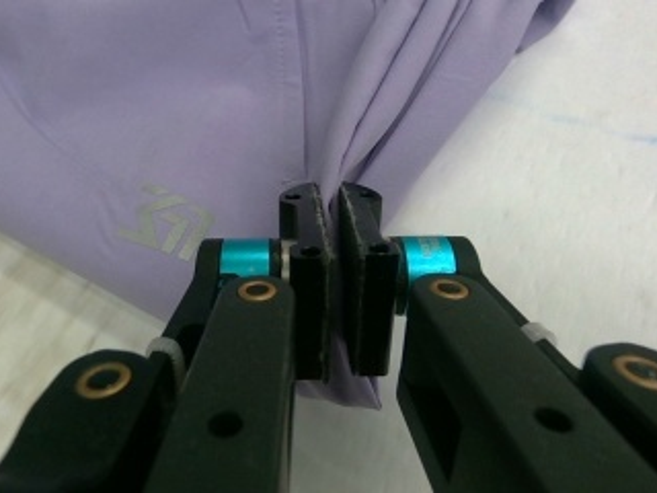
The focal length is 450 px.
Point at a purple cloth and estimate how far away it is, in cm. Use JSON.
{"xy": [113, 122], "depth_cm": 13.5}
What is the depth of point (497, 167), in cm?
12.4
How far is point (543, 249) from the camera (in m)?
0.113
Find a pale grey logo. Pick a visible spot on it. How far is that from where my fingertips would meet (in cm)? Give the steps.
Where the fingertips would meet: pixel (326, 272), depth ≈ 11.2 cm
Pale grey logo: pixel (175, 220), depth ≈ 11.6 cm
Forward = object depth − fingertip depth = 11.6 − 11.2 = 0.4 cm
Right of the fingertips ≈ -3.9 cm
Down from the fingertips ≈ -1.3 cm
Distance = √(forward² + right² + down²) = √(0.4² + (-3.9)² + (-1.3)²) = 4.1 cm
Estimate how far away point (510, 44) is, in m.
0.129
